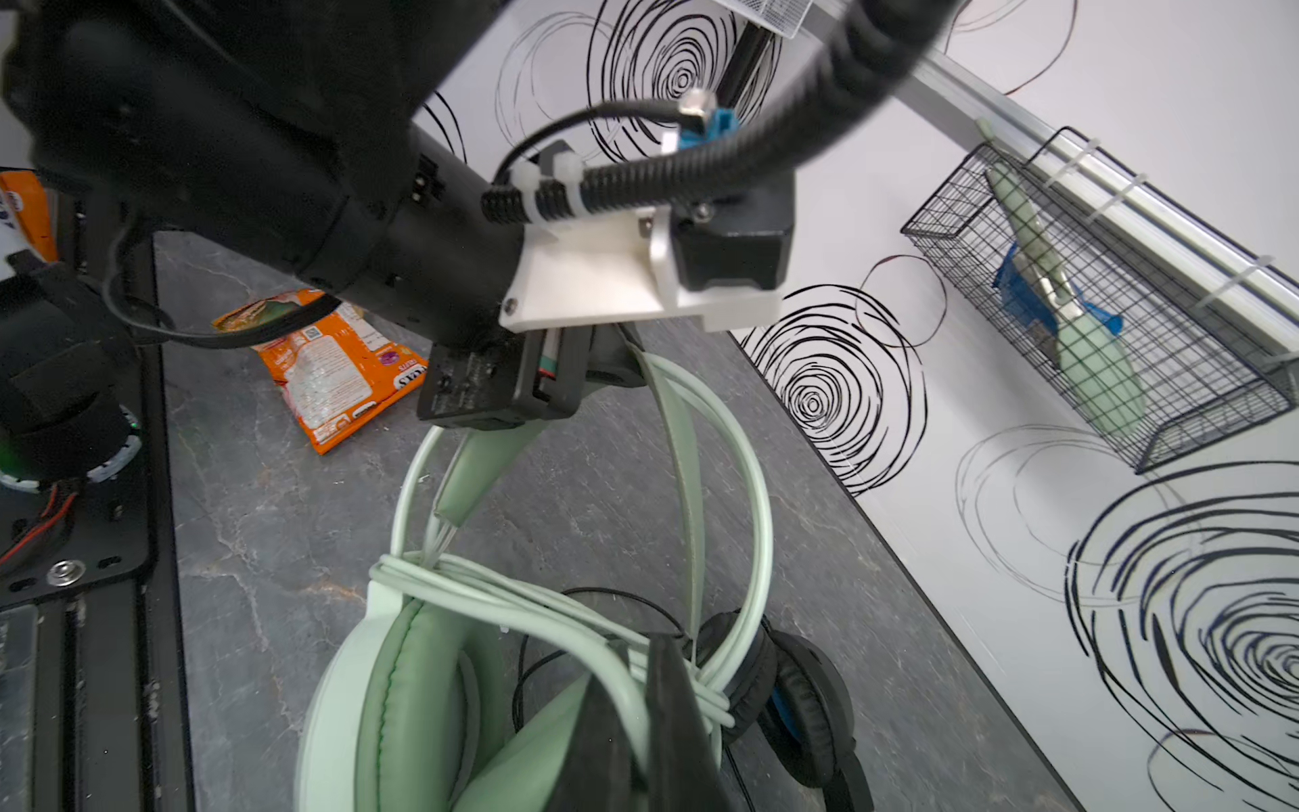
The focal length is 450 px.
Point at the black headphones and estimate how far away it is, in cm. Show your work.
Pixel: (787, 691)
Opposite edges: (783, 766), (842, 679)
Size in the image = √((842 − 783)² + (766 − 679)²) = 105 px
Real size ≈ 9.1 cm
Distance = focal length × real size / size in the image = 450 × 9.1 / 105 = 39.0 cm
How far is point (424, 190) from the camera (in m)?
0.132
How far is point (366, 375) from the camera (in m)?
0.421
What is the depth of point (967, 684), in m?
0.551
